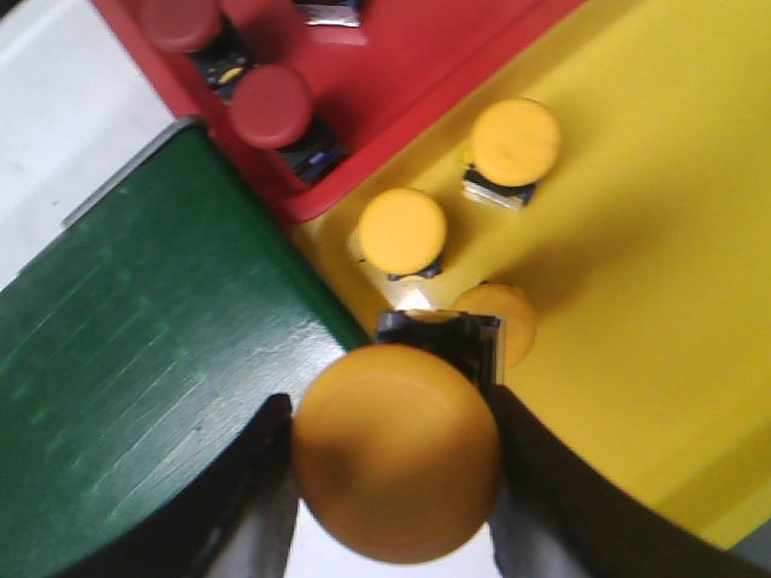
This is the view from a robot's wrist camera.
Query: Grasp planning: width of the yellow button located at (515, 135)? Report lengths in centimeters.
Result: roughly 3.7 centimeters
